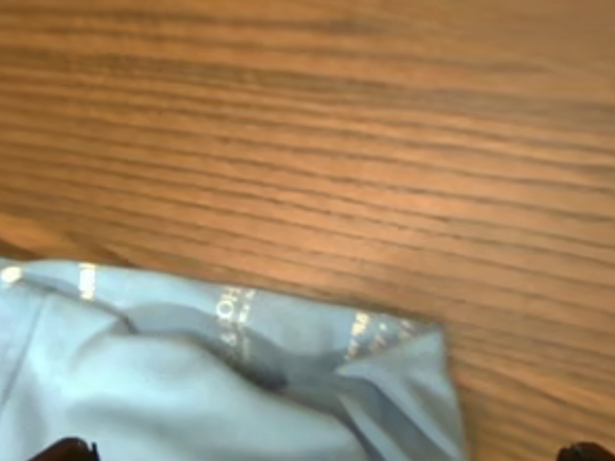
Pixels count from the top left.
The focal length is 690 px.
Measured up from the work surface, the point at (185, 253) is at 0.000 meters.
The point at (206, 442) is 0.028 meters above the work surface.
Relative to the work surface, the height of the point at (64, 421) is 0.022 meters.
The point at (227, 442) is 0.028 meters above the work surface.
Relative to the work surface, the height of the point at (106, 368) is 0.021 meters.
